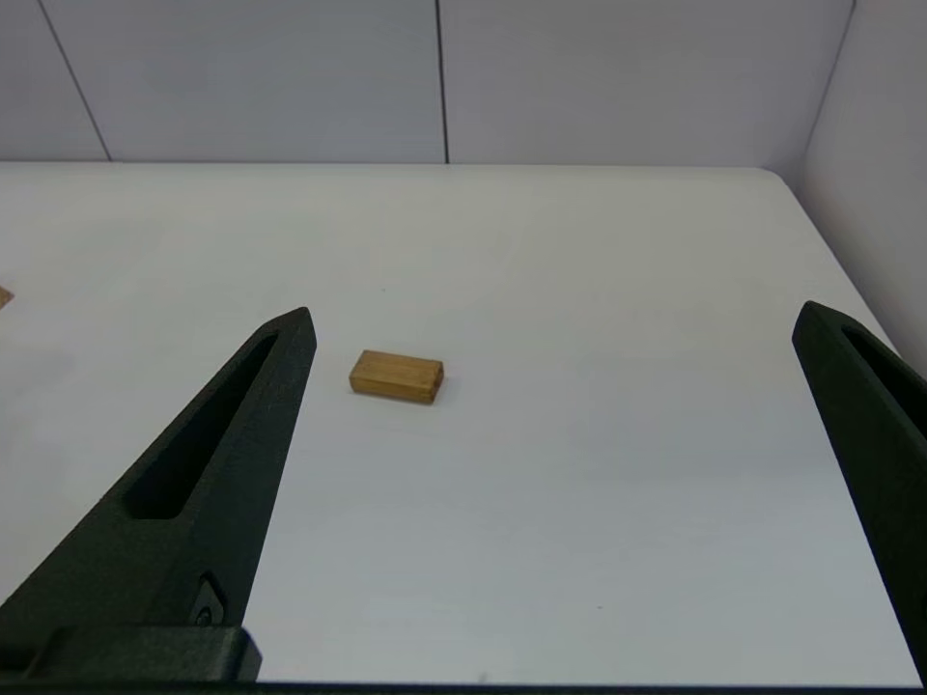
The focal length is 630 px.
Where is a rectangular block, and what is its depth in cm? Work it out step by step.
Pixel: (388, 375)
Edges: (352, 369), (440, 383)
Size in pixels = √((440 − 352)² + (383 − 369)²) = 89 px
Real size ≈ 6.1 cm
Depth = focal length × real size ÷ size in pixels = 630 × 6.1 ÷ 89 = 43.2 cm
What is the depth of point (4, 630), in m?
0.06
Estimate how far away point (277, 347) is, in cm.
10.6
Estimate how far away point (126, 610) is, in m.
0.06
